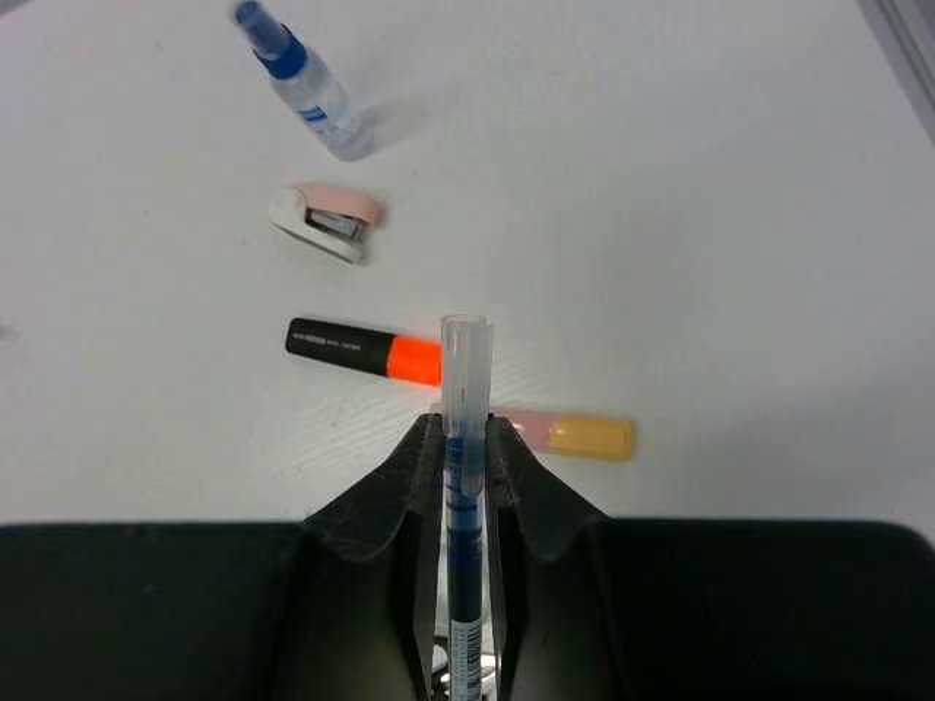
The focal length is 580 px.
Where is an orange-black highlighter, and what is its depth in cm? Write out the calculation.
Position in the image: (395, 357)
Endpoints: (361, 369), (369, 329)
Apparent size = √((369 - 361)² + (369 - 329)²) = 41 px
True size ≈ 2.5 cm
Distance = focal length · true size / apparent size = 580 · 2.5 / 41 = 35.4 cm
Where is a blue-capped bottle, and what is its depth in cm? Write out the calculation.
Position in the image: (303, 81)
Endpoints: (279, 94), (323, 61)
Apparent size = √((323 - 279)² + (94 - 61)²) = 55 px
True size ≈ 3.0 cm
Distance = focal length · true size / apparent size = 580 · 3.0 / 55 = 31.6 cm
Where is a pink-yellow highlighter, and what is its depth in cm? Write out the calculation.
Position in the image: (550, 431)
Endpoints: (558, 452), (563, 413)
Apparent size = √((563 - 558)² + (452 - 413)²) = 39 px
True size ≈ 2.3 cm
Distance = focal length · true size / apparent size = 580 · 2.3 / 39 = 34.2 cm
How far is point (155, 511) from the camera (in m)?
0.38
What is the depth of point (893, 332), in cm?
31.1
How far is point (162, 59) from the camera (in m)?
0.43
